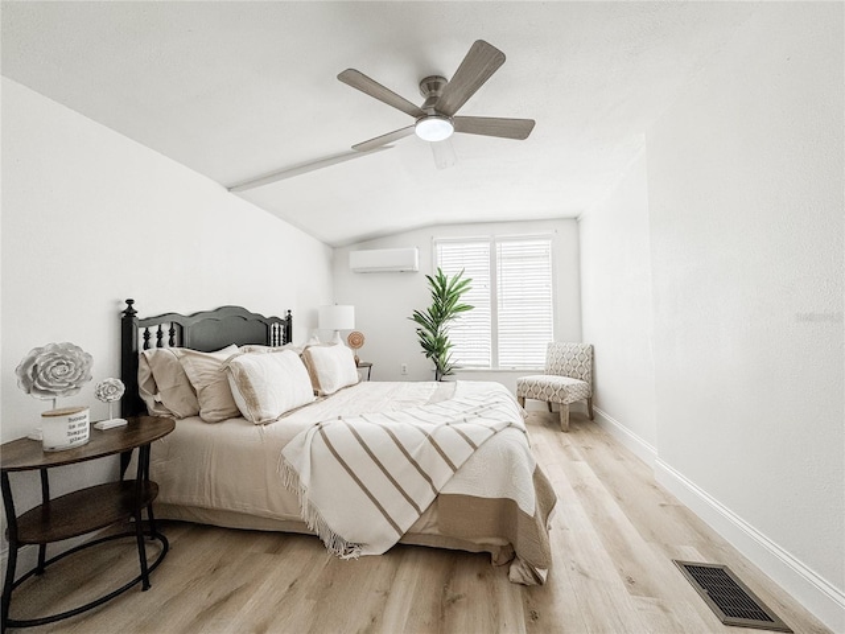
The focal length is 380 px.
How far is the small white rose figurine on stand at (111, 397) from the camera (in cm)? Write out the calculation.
Edge pixels: (107, 378), (110, 429)
True size ≈ 25.9 cm
Apparent size = √((110 − 107)² + (429 − 378)²) = 51 px
Distance = focal length × true size ÷ apparent size = 380 × 25.9 ÷ 51 = 193.0 cm
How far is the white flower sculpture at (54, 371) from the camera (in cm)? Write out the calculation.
Edge pixels: (14, 371), (92, 371)
True size ≈ 33.3 cm
Apparent size = 92 − 14 = 78 px
Distance = focal length × true size ÷ apparent size = 380 × 33.3 ÷ 78 = 162.2 cm
